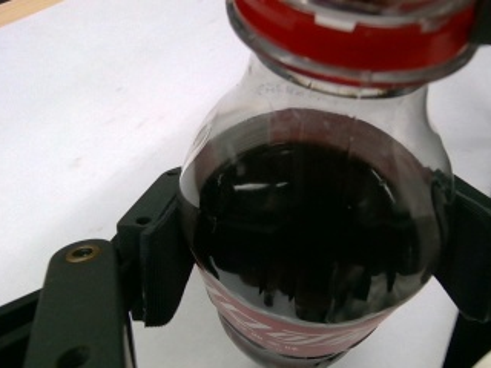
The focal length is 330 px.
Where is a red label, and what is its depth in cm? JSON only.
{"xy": [293, 338], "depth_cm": 8.2}
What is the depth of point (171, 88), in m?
0.307
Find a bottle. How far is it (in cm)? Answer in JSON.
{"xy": [315, 198], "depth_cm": 6.6}
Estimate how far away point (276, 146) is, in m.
0.066
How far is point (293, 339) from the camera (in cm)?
8.3
